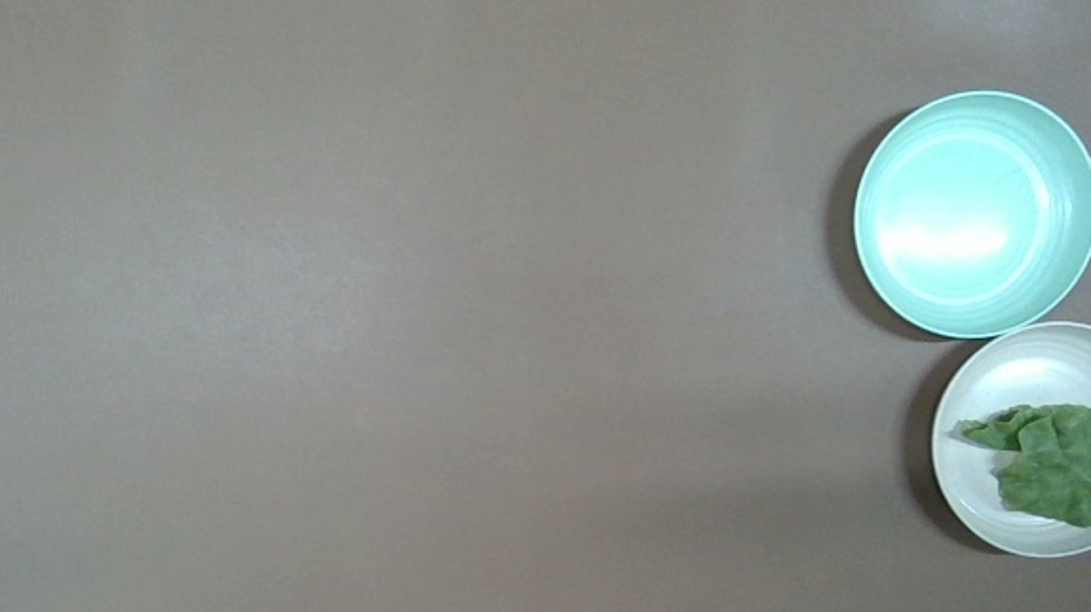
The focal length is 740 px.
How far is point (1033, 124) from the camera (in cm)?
59.5
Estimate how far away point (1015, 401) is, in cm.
62.4
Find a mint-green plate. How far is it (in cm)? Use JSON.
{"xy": [976, 213], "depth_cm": 61.2}
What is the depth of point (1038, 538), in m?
0.626
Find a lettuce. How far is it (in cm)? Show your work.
Pixel: (1038, 459)
Edges: (1025, 405), (1025, 512)
Apparent span = 512 - 405 = 107 px
Physical span ≈ 9.3 cm
Distance = focal length × physical span / apparent span = 740 × 9.3 / 107 = 64.3 cm
